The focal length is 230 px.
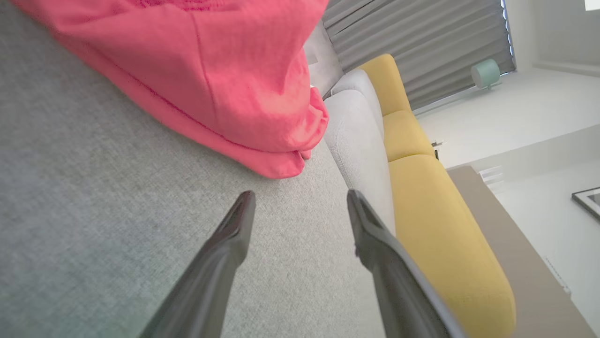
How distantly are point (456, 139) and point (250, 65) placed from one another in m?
2.554

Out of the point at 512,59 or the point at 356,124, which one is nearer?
the point at 356,124

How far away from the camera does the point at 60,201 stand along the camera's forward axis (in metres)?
0.089

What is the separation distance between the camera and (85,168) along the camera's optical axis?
9.8cm

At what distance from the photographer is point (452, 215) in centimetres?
100.6

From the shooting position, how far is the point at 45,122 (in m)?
0.090

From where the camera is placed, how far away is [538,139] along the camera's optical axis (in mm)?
1585

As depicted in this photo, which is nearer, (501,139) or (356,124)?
(356,124)

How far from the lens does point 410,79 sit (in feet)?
10.733

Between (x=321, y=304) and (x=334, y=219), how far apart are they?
11.2cm

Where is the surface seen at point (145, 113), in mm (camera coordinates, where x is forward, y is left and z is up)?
(127, 87, 37)

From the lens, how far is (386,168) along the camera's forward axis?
1.201m

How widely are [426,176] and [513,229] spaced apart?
0.498m

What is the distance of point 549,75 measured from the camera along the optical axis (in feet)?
7.746

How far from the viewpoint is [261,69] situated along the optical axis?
0.127 meters

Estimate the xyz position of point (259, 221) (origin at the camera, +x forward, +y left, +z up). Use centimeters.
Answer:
(17.9, 3.2, -3.3)

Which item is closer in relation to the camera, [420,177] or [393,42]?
[420,177]

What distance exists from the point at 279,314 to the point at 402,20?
149.73 inches

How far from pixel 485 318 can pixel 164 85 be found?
40.24 inches

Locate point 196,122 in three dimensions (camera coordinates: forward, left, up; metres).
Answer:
(0.127, 0.058, 0.032)

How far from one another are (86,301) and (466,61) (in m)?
4.085

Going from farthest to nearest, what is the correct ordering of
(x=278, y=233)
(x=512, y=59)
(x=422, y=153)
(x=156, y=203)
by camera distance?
(x=512, y=59)
(x=422, y=153)
(x=278, y=233)
(x=156, y=203)

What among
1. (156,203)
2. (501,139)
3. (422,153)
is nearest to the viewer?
(156,203)
